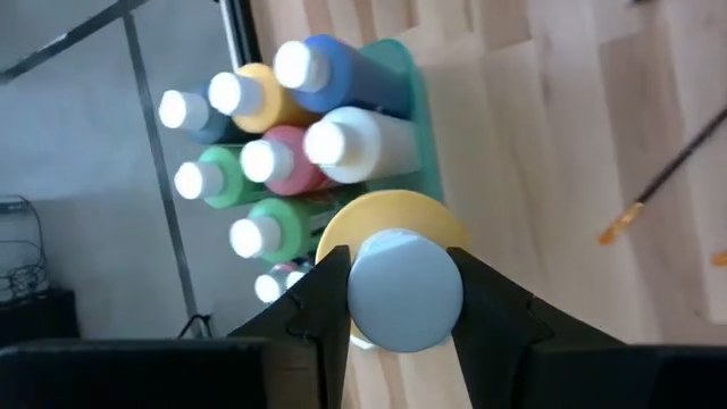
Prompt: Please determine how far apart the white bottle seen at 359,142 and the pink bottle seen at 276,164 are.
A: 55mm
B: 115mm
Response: A: 55mm

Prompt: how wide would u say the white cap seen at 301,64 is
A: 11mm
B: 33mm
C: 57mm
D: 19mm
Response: B: 33mm

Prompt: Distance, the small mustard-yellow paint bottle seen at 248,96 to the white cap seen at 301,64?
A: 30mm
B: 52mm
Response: B: 52mm

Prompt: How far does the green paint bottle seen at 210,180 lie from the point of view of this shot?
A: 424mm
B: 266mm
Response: B: 266mm

